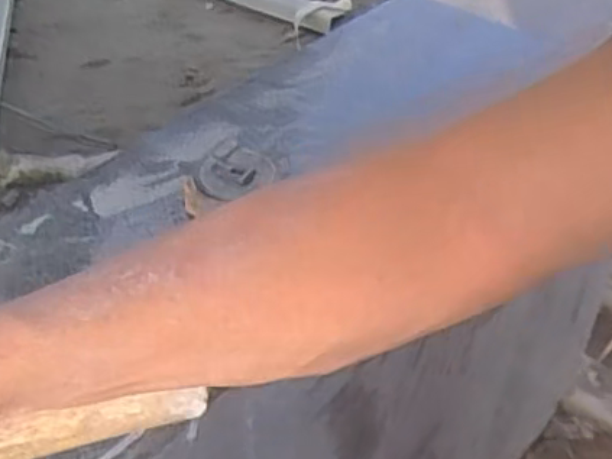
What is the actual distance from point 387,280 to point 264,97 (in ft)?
1.58

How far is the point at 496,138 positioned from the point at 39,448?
0.807ft

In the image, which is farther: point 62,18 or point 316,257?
point 62,18

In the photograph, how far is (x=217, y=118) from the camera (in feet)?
2.46

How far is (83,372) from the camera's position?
32.9 cm

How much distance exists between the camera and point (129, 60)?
3.456 feet

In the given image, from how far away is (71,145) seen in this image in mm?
929

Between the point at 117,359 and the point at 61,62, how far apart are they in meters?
0.79

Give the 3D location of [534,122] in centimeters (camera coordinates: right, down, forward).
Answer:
(8.6, -4.0, 30.9)

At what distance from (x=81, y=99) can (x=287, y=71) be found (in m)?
0.31

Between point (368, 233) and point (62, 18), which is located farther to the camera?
point (62, 18)

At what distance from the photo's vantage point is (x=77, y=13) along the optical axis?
3.722 ft

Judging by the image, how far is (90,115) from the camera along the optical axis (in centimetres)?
99.1

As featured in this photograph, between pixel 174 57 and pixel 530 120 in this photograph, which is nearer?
pixel 530 120

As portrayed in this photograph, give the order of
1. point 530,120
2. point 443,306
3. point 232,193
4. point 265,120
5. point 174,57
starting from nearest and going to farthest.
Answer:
point 530,120, point 443,306, point 232,193, point 265,120, point 174,57

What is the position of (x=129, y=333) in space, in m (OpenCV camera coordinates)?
(-0.070, 0.041, 0.326)

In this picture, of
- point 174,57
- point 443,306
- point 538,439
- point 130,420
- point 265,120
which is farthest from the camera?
point 538,439

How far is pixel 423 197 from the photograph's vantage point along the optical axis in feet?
1.06

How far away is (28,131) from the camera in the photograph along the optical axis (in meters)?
0.93

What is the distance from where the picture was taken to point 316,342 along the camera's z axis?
1.123ft

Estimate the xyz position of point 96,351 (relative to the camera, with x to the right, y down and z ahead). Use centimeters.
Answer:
(-8.3, 4.8, 32.6)

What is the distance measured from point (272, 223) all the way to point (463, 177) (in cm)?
7.8

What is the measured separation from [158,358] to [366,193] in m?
0.11
